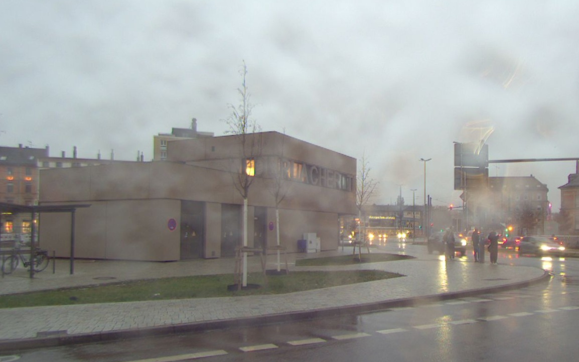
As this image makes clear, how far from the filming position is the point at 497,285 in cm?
1222

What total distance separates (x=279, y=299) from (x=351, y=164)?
32.9 metres

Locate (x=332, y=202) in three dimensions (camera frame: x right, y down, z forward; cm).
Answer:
(345, 165, 3900)

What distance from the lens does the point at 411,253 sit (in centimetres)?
2821

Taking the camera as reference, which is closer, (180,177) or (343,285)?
(343,285)

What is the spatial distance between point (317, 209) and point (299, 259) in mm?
12267

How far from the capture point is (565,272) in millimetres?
55216

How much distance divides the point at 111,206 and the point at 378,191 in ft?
43.7

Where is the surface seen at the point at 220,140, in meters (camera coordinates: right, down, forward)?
(-4.54, -2.54, 34.04)

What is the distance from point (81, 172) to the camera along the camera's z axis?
2685 cm

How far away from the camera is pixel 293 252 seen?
29.6 m

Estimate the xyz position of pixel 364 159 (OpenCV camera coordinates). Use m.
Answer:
(3.98, -1.09, 26.17)

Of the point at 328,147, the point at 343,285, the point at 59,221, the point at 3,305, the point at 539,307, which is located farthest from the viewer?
the point at 328,147

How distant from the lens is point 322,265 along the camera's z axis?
2093 cm

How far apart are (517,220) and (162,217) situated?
6344 cm

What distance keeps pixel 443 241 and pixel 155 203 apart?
15.3m

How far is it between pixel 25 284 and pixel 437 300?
12.2 metres

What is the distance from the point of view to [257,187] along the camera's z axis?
30601 mm

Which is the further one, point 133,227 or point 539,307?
point 133,227

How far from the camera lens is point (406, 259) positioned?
23.0 meters

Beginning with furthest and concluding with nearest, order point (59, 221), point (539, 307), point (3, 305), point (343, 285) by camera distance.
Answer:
point (59, 221) → point (343, 285) → point (3, 305) → point (539, 307)

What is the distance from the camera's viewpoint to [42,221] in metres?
28.1
